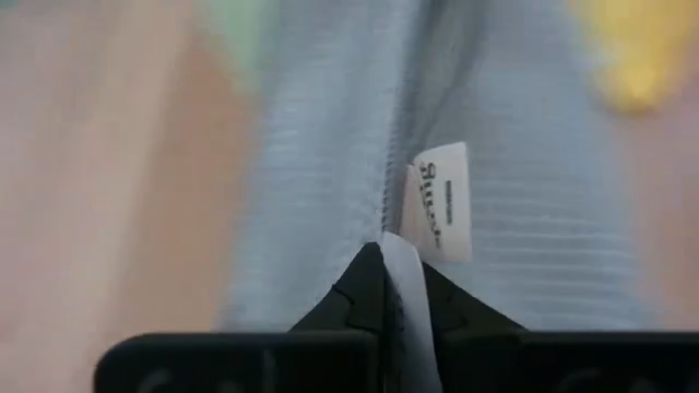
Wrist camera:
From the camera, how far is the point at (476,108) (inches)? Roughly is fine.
7 inches
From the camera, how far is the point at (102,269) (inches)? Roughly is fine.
7 inches
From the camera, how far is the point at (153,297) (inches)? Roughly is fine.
7 inches
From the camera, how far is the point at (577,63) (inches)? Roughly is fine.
8 inches
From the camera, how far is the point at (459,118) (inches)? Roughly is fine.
7 inches
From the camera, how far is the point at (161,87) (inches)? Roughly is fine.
8 inches
